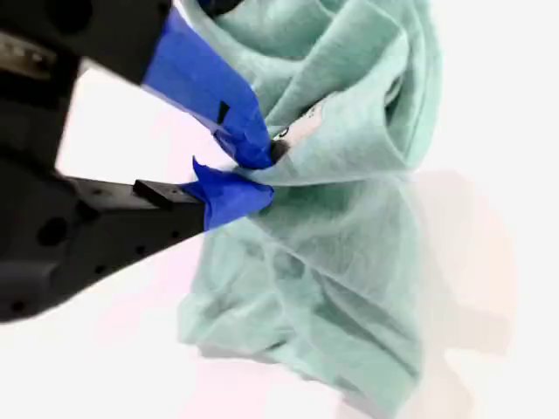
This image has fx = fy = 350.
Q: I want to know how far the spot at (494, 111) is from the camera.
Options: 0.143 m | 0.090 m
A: 0.143 m
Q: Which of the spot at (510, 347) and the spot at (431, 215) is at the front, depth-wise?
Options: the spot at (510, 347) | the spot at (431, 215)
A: the spot at (510, 347)
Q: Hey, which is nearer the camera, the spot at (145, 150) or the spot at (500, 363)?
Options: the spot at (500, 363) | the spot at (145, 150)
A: the spot at (500, 363)
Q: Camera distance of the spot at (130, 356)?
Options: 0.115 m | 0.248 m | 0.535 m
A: 0.248 m
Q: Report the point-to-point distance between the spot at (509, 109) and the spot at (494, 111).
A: 0.005 m
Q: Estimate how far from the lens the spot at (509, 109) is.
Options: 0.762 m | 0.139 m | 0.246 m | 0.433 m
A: 0.139 m
